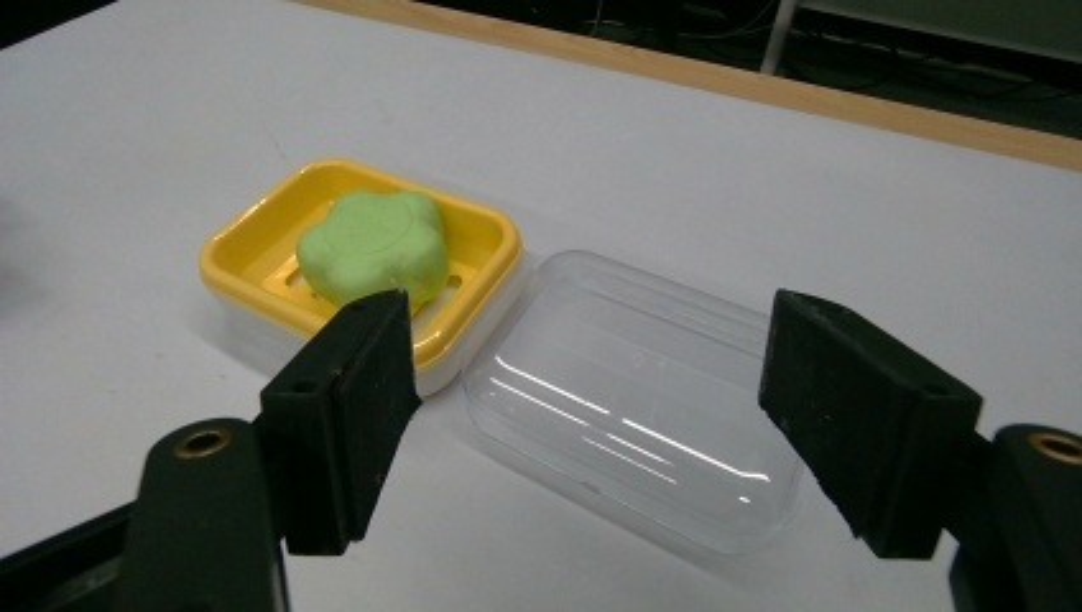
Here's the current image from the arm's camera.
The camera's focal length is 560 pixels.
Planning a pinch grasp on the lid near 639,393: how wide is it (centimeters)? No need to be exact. roughly 13 centimeters
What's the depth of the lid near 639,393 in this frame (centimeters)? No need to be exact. It's roughly 23 centimeters from the lens.
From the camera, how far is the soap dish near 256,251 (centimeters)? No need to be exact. It's 27 centimeters away.
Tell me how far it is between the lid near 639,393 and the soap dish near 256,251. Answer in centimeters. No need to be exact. Just about 19 centimeters.
